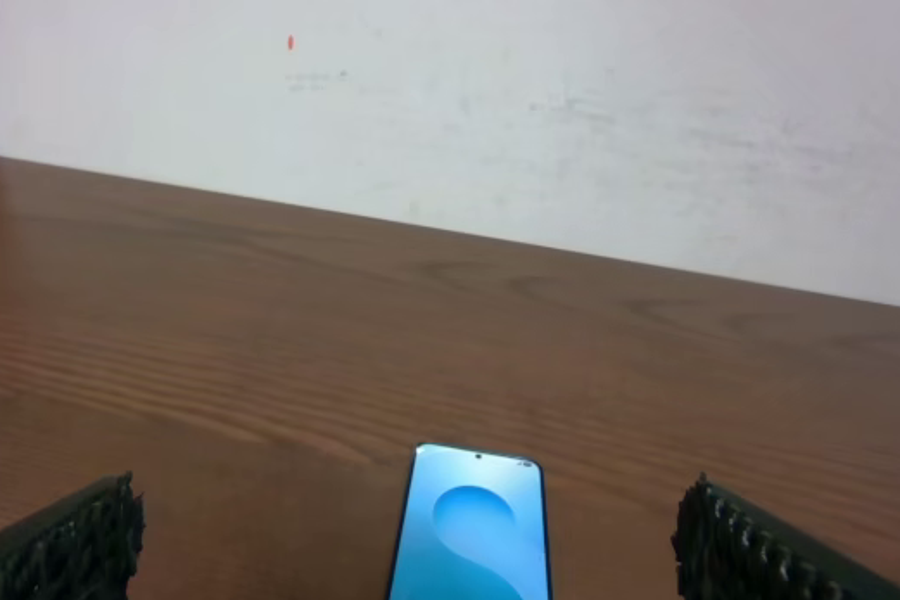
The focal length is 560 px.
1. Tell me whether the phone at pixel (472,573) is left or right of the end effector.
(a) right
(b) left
a
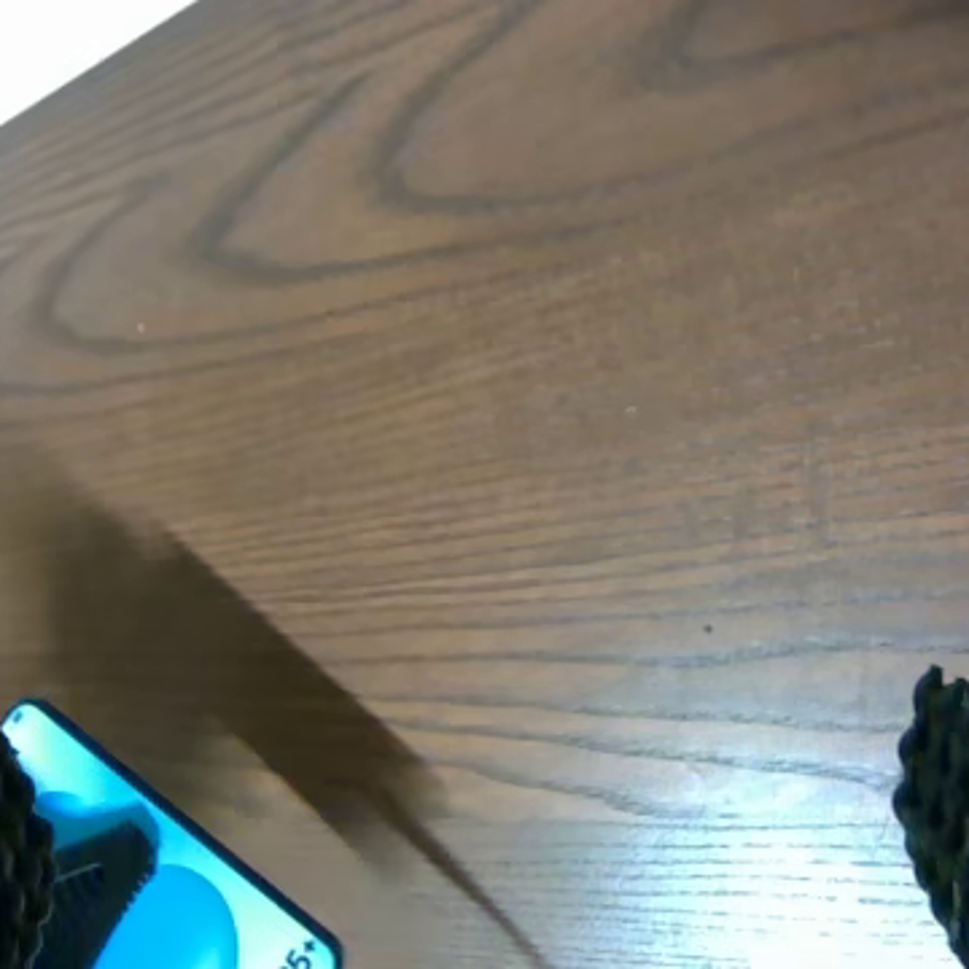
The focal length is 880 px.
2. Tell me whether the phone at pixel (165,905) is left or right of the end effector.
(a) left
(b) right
a
